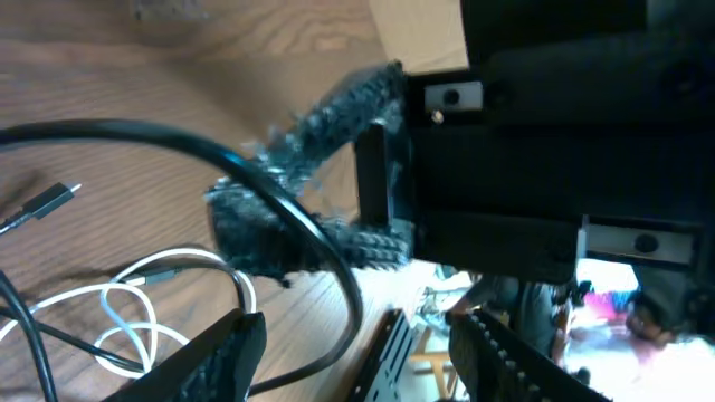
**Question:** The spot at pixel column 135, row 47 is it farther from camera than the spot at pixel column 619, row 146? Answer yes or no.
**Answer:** yes

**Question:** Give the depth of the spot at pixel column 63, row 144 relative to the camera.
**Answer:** about 23 cm

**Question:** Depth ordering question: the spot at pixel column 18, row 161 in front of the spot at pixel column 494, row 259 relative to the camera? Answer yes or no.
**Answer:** no

